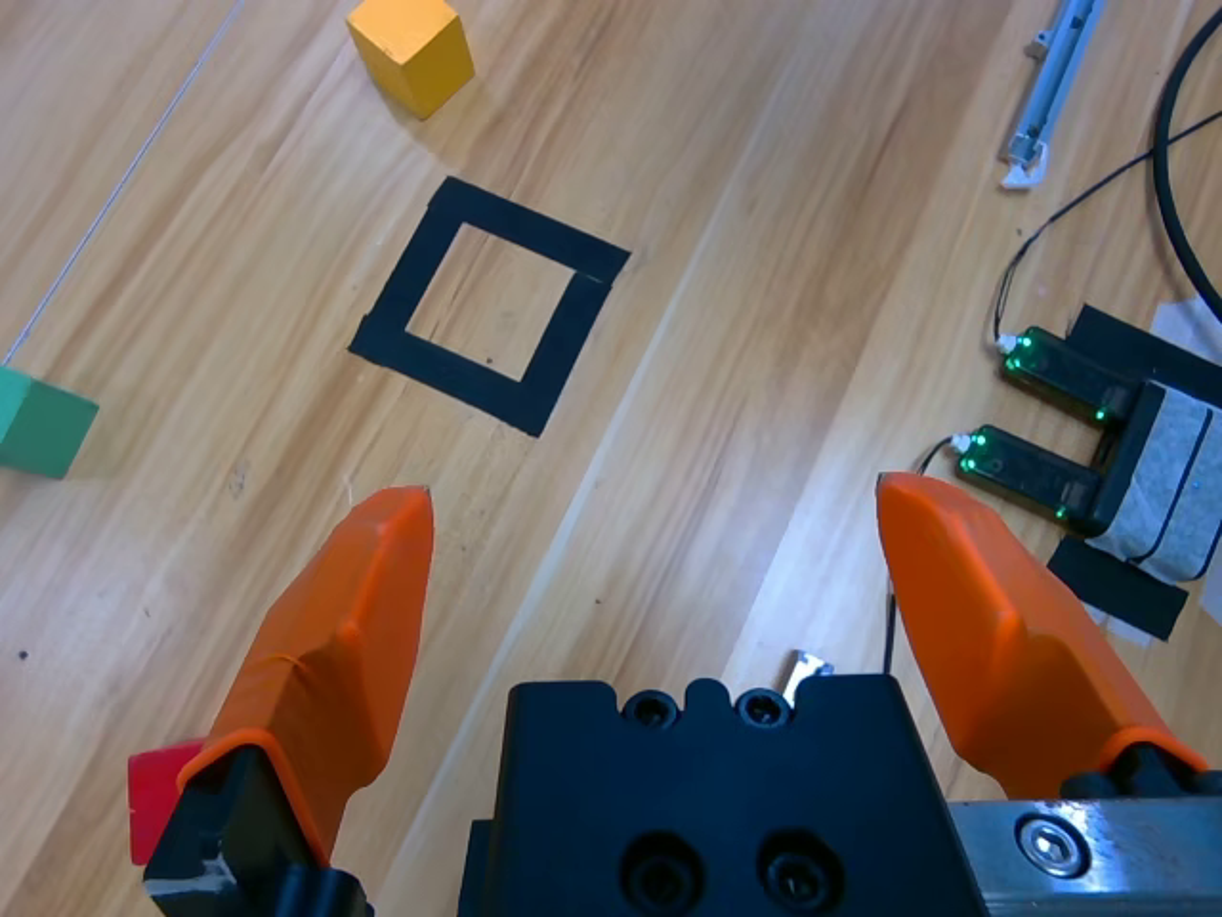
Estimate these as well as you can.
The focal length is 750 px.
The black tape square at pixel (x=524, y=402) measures 10.0 centimetres across.
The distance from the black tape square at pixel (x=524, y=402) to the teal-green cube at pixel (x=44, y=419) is 21.2 centimetres.
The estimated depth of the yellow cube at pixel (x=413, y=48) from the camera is 34.6 centimetres.
